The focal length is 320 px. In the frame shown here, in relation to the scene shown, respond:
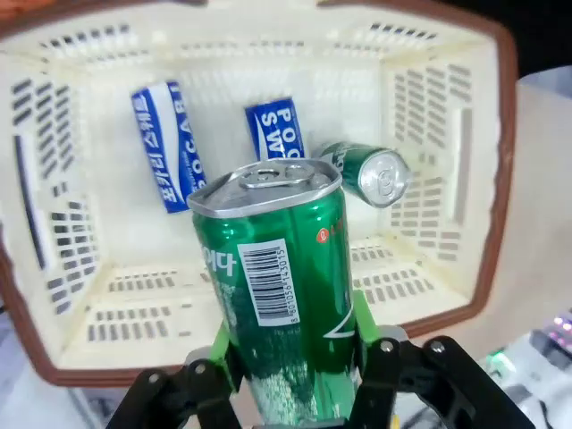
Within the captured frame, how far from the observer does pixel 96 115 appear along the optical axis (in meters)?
0.312

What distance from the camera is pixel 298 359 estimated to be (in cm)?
10.9

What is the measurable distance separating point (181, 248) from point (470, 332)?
63.9 centimetres

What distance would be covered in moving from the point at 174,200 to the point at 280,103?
15.0cm

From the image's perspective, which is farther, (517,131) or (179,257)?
(517,131)

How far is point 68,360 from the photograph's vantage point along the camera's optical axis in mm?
214

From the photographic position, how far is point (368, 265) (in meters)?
0.366

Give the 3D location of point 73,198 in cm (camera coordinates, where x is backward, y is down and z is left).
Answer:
(-28.6, -2.3, 21.3)

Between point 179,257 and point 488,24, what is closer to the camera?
point 488,24

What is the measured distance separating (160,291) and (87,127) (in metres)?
0.203

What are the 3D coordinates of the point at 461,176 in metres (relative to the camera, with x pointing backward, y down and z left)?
(-0.276, -0.043, -0.174)

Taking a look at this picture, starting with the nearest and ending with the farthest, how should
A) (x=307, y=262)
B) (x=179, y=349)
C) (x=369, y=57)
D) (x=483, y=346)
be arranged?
1. (x=307, y=262)
2. (x=179, y=349)
3. (x=369, y=57)
4. (x=483, y=346)

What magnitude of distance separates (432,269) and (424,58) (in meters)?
0.230

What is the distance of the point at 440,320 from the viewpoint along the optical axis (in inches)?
10.68

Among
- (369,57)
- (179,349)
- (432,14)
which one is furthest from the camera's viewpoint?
(369,57)

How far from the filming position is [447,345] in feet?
0.323

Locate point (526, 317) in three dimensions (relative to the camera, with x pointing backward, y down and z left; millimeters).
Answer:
(-716, 278, -712)

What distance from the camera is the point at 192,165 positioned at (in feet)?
1.043

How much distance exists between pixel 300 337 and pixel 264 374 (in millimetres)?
24

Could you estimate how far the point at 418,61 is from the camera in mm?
299

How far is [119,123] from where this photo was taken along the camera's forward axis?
32.2cm

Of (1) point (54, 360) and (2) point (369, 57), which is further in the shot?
(2) point (369, 57)

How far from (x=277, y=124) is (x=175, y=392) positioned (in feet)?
0.948
